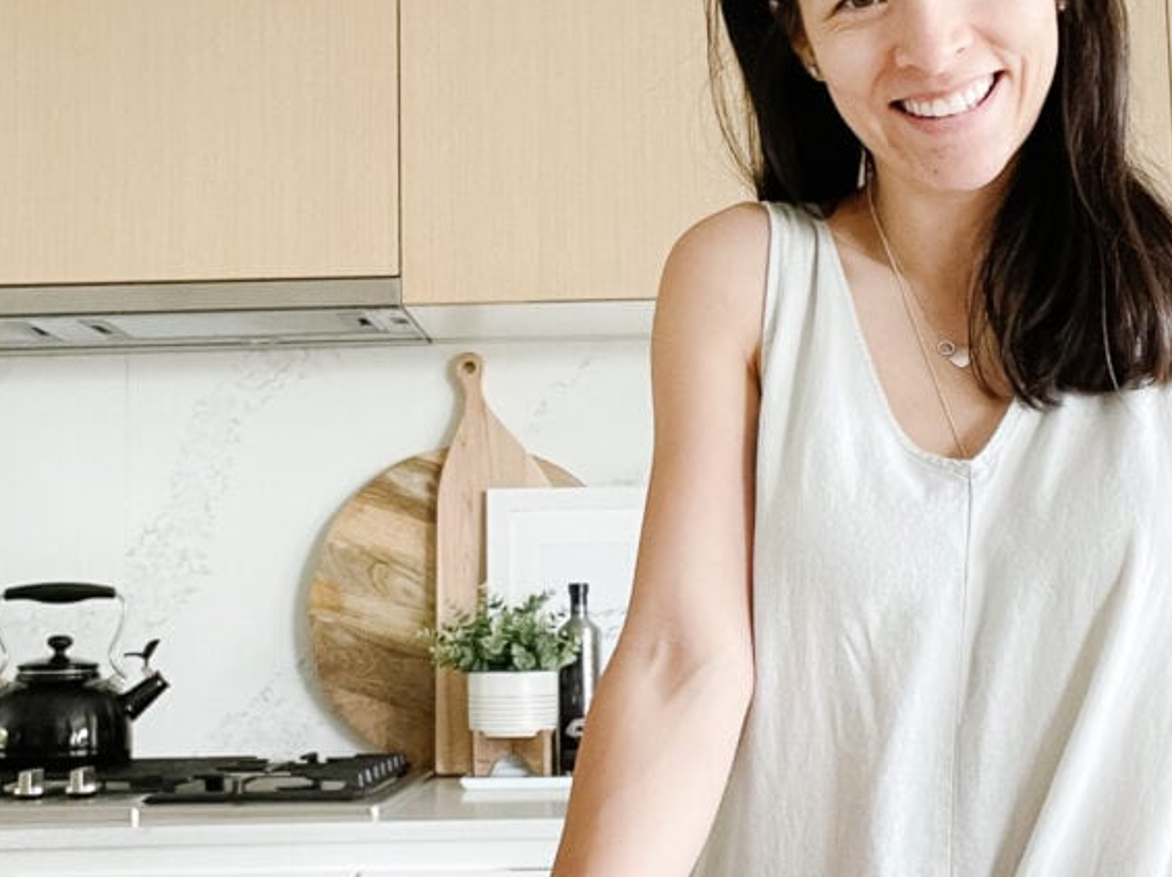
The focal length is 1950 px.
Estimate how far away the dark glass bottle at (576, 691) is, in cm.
271.1
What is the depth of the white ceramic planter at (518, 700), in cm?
264.1
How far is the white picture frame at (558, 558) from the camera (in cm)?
285.4
